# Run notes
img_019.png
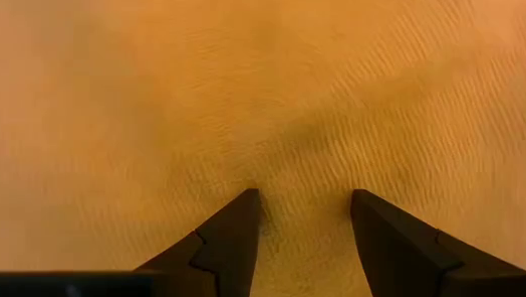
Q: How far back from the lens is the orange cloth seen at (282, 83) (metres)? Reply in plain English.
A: I'd estimate 0.108m.
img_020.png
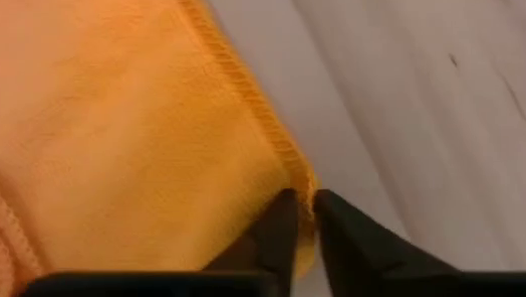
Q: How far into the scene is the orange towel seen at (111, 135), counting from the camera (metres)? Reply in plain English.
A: Maybe 0.107m.
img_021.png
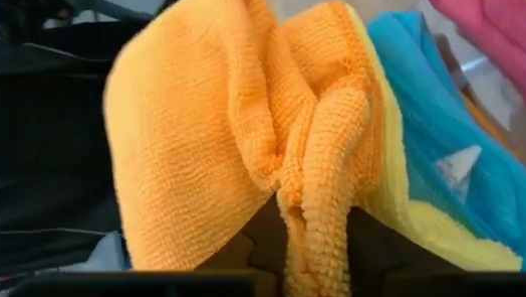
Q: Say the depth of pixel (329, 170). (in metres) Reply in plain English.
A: Maybe 0.084m.
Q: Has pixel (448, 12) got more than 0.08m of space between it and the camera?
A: yes
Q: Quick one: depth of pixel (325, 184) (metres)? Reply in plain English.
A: 0.082m or so.
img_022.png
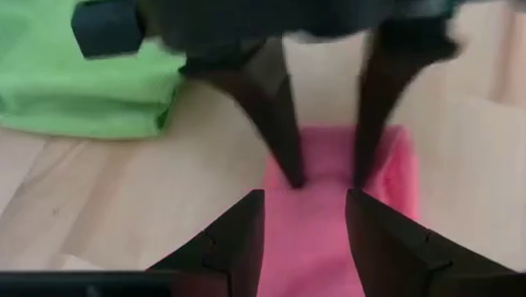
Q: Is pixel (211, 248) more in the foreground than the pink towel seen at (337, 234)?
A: yes
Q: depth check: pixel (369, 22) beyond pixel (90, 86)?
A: no
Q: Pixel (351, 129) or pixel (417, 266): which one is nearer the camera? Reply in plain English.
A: Pixel (417, 266) is nearer the lens.
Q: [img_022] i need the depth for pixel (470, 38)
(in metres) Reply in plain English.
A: Roughly 0.201m.
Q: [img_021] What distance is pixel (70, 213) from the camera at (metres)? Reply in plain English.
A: That's 0.605m.
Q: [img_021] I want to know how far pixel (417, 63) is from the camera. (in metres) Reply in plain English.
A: It's 0.145m away.
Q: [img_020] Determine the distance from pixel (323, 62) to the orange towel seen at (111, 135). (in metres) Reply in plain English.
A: Roughly 0.073m in a straight line.
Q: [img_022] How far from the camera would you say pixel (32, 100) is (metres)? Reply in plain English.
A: Its depth is about 0.211m.
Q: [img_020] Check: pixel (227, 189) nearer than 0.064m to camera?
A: no
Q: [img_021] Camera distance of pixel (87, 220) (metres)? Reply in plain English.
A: Pixel (87, 220) sits about 0.613m away.
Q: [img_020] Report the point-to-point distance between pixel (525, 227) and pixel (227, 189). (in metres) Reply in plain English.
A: Roughly 0.097m.
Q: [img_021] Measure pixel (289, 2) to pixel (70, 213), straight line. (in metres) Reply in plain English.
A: My estimate is 0.565m.
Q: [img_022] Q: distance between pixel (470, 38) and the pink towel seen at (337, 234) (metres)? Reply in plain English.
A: Somewhere around 0.153m.
